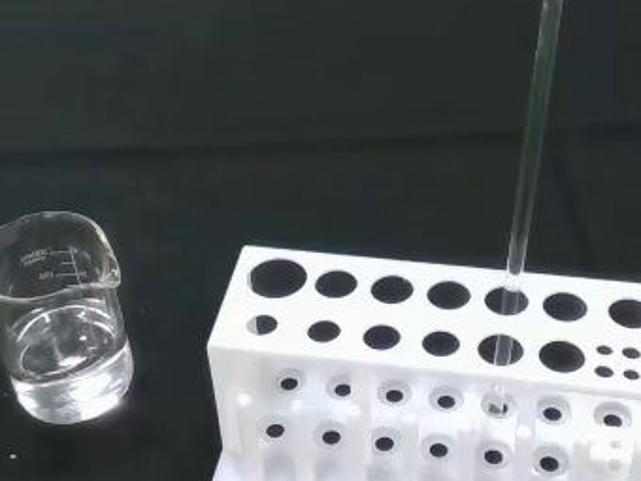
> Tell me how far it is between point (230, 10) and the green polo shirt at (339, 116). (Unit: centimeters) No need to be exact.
not in this picture
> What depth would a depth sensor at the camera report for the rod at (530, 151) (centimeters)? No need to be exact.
52
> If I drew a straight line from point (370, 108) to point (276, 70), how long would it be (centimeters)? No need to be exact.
9
